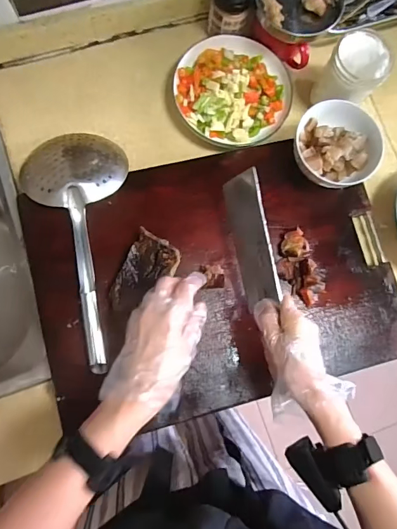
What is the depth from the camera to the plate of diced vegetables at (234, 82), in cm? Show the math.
Opposite edges: (172, 91), (292, 91)
Physical size across the line of sight ≈ 18.1 cm
Size in pixels = 292 − 172 = 120 px
Focal length ≈ 400 px
Distance = focal length × physical size / size in pixels = 400 × 18.1 / 120 = 60.3 cm
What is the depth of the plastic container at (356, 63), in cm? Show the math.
Opposite edges: (311, 103), (387, 45)
Physical size across the line of sight ≈ 14.0 cm
Size in pixels = √((387 − 311)² + (103 − 45)²) = 96 px
Distance = focal length × physical size / size in pixels = 400 × 14.0 / 96 = 58.3 cm
